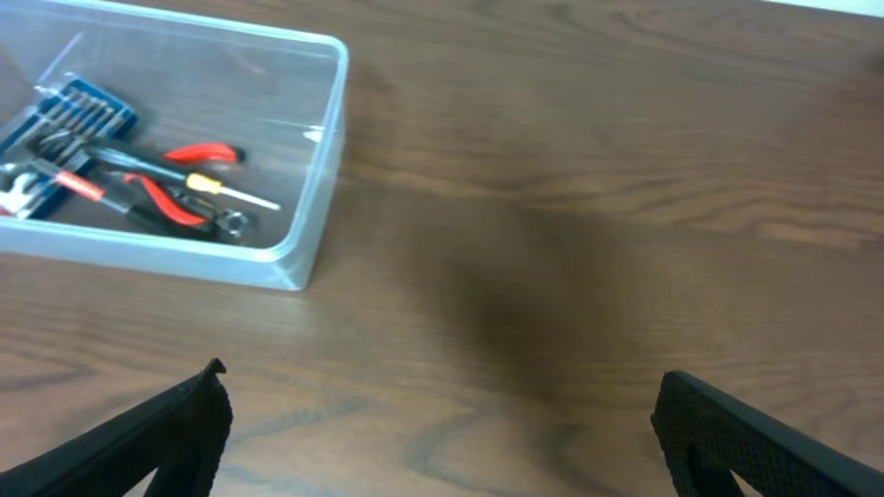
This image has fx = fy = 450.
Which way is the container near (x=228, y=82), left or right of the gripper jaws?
left
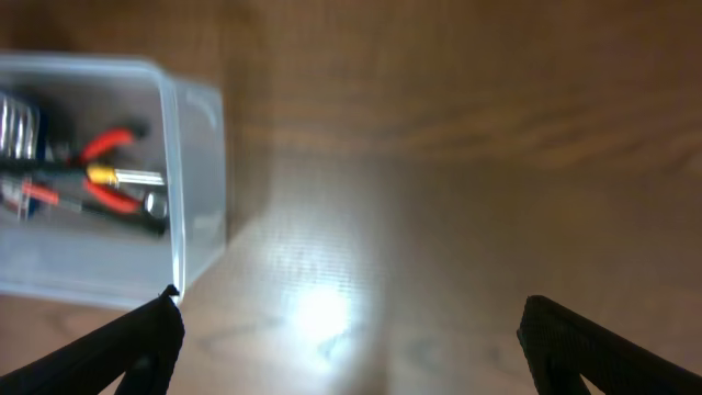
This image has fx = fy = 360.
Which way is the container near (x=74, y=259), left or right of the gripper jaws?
left
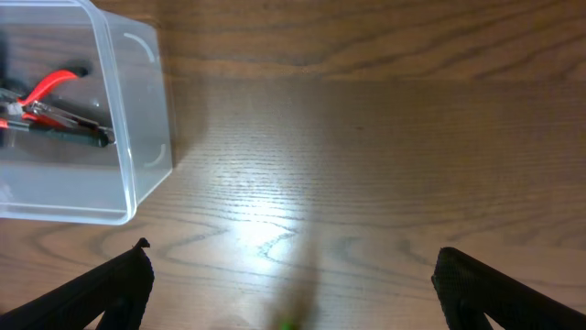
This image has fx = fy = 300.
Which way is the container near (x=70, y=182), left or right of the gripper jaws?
left
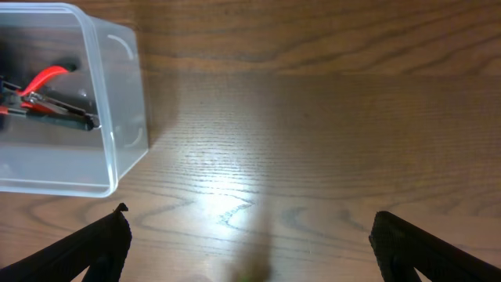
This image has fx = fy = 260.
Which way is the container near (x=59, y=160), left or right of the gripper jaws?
left
